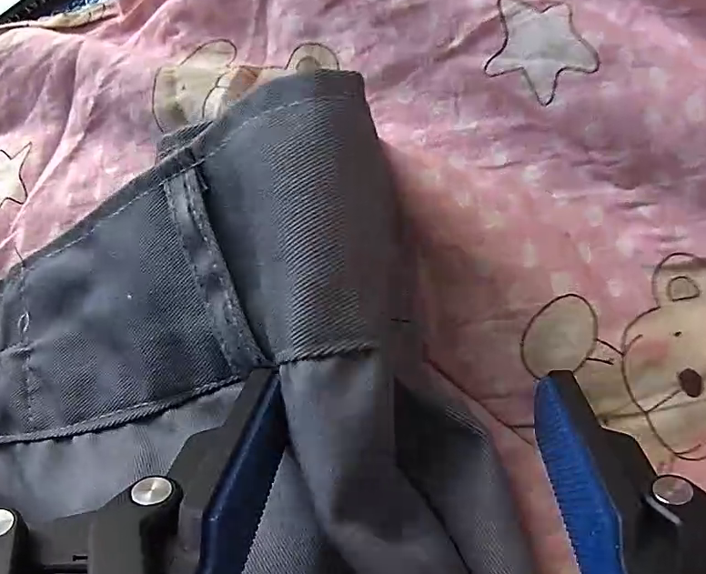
Is point [359, 393] less than 4.2cm away from where the picture was taken?
Options: No | Yes
-> No
What depth would a depth sensor at the camera report for point [378, 452]?
Options: 9.2cm | 6.4cm
-> 9.2cm
Identify the one closer to the camera: point [492, 506] or point [66, 528].
Options: point [492, 506] | point [66, 528]
-> point [66, 528]
closer one? point [306, 511] / point [195, 506]
Options: point [306, 511] | point [195, 506]
-> point [195, 506]
Work out how far point [333, 458] is from the camera's viewpoint.
Options: 9.2cm | 5.7cm | 3.5cm | 2.2cm
-> 9.2cm
Calculate the distance from point [66, 528] to point [195, 506].
Options: 0.2cm | 1.0cm | 2.1cm | 0.5cm
-> 2.1cm
